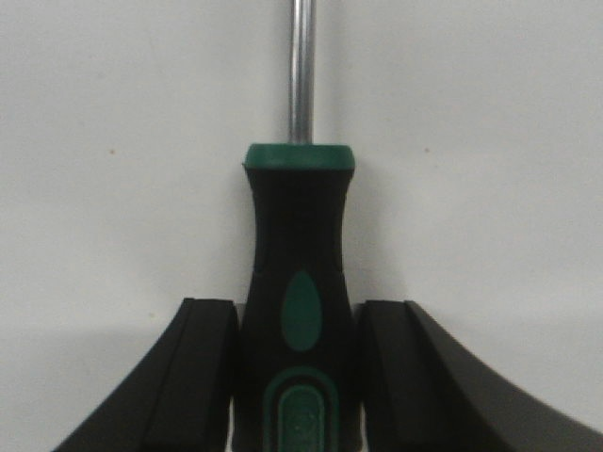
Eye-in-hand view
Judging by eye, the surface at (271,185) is 0.097 meters from the camera.
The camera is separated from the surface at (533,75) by 0.111 meters.
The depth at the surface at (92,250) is 0.118 meters.
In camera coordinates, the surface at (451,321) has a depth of 0.119 meters.
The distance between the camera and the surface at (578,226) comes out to 0.117 meters.
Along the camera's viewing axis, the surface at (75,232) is 0.117 meters out.
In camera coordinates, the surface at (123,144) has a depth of 0.114 meters.
